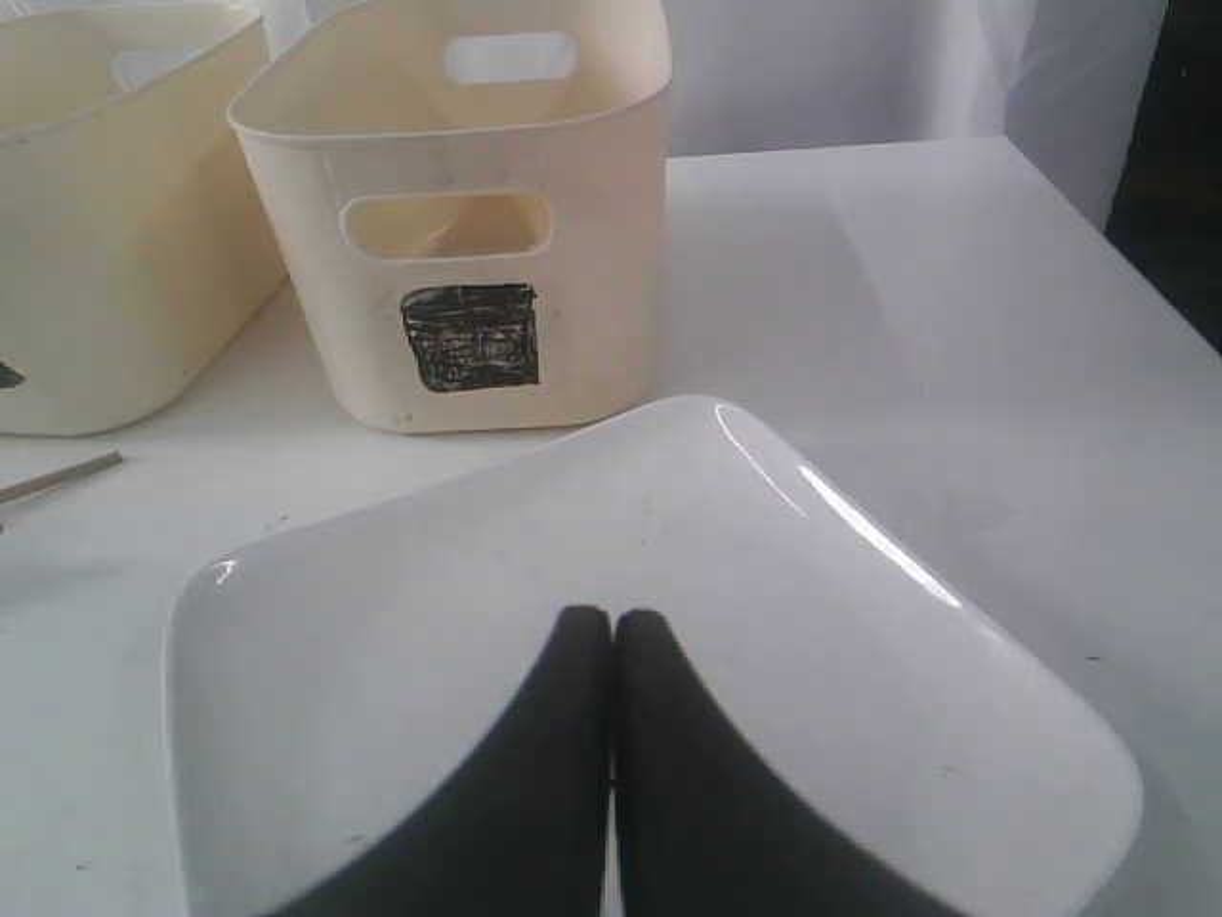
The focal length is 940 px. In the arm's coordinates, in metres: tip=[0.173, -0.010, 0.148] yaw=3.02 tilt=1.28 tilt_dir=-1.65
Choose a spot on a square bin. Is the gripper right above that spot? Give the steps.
Square bin: pixel (590, 285)
Going straight down, the gripper lands: below the image
Offset right in the image ≈ -0.015 m
Offset up in the image ≈ 0.245 m
Image right, in the arm's axes = (cos(yaw), sin(yaw)) = (cos(3.02), sin(3.02)) = (-0.993, 0.121)
Image up, in the arm's axes = (-sin(yaw), cos(yaw)) = (-0.121, -0.993)
Move = offset right × image right + offset up × image up = -0.015 × (-0.993, 0.121) + 0.245 × (-0.121, -0.993) = (-0.015, -0.245) m
Target = tip + move = (0.173, -0.010) + (-0.015, -0.245) = (0.158, -0.255) m
Distance to move = √((-0.015)² + (-0.245)²) = 0.245 m
Lined up (within 0.02 m)? 0.245 ≥ 0.02, so no
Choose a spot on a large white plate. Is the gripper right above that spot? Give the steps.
Large white plate: pixel (380, 633)
Going straight down, the gripper lands: below the image
Offset right in the image ≈ -0.095 m
Offset up in the image ≈ 0.141 m
Image right, in the arm's axes = (cos(yaw), sin(yaw)) = (cos(3.02), sin(3.02)) = (-0.993, 0.121)
Image up, in the arm's axes = (-sin(yaw), cos(yaw)) = (-0.121, -0.993)
Move = offset right × image right + offset up × image up = -0.095 × (-0.993, 0.121) + 0.141 × (-0.121, -0.993) = (0.077, -0.152) m
Target = tip + move = (0.173, -0.010) + (0.077, -0.152) = (0.250, -0.162) m
Distance to move = √(0.077² + (-0.152)²) = 0.170 m
Lined up (within 0.02 m)? 0.170 ≥ 0.02, so no
